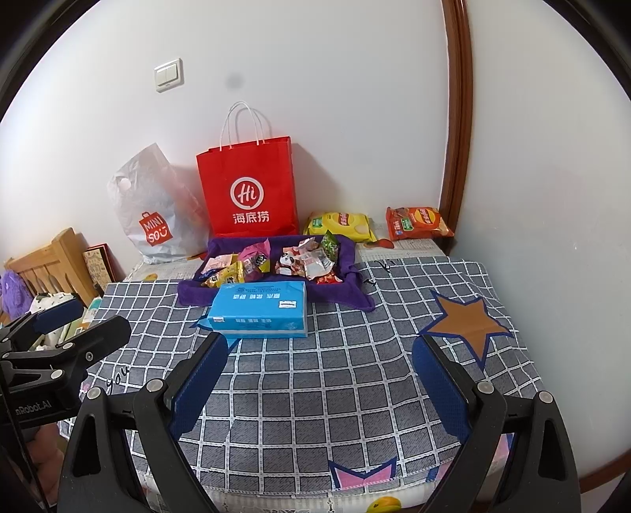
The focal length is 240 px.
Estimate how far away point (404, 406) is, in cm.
26.4
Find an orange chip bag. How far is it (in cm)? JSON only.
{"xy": [408, 221], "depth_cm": 64.8}
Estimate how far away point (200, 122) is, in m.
0.50
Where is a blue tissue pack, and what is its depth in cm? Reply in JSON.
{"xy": [261, 309], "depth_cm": 35.9}
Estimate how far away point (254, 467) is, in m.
0.21
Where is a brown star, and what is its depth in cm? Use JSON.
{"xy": [467, 321], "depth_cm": 37.3}
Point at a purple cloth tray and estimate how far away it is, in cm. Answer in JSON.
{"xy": [347, 293], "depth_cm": 43.1}
